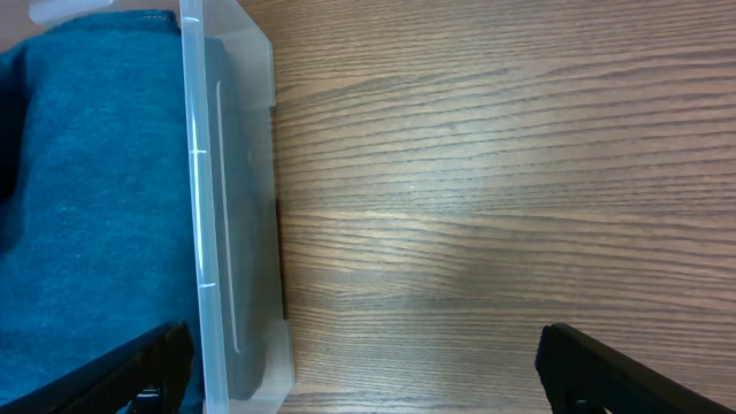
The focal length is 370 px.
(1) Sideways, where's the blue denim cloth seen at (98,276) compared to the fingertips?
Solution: left: 176 millimetres
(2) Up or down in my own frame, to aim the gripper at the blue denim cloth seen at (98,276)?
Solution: down
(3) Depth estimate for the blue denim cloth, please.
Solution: around 243 millimetres
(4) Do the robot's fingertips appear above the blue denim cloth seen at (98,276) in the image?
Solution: no
